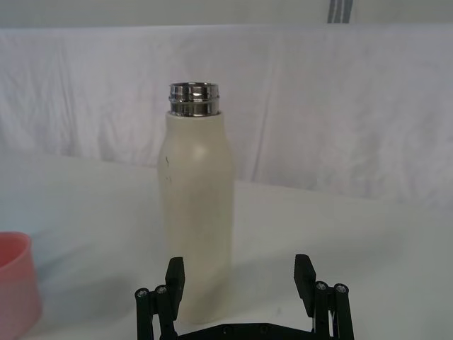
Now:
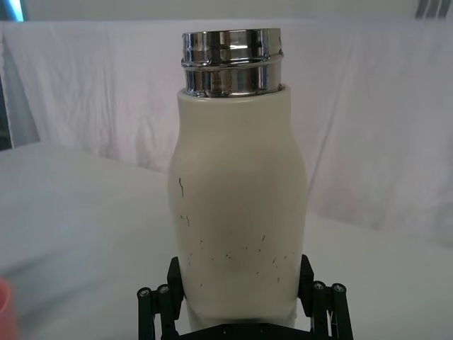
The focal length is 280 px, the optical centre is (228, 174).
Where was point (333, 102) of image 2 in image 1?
[266, 91]
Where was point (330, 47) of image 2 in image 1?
[259, 47]
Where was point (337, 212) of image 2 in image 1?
[279, 181]
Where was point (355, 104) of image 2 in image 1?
[283, 91]
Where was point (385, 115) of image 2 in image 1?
[306, 98]
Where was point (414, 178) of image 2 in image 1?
[332, 147]
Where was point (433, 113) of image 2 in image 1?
[339, 95]
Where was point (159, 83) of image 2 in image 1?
[117, 84]
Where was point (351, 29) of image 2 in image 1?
[273, 32]
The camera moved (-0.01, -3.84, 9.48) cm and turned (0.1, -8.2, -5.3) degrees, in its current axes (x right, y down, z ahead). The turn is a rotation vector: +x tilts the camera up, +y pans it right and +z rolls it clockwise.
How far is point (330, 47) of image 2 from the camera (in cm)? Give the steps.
Match in image 1: (259, 47)
Lens distortion: small
Without the rotation = (259, 47) rotated by (-0.1, 8.2, 5.3) degrees = (312, 49)
Parallax in x = 312 - 330 = -18 px
Pixels from centre = 312 - 228 = 84 px
Depth = (focal length * move right - pixels from centre * move ahead) / parallax = (280 * (-0.01) - 84 * 9.48) / (-18) = (-2.8 - 796.32) / (-18) = -799.12 / (-18) = 44.4 cm
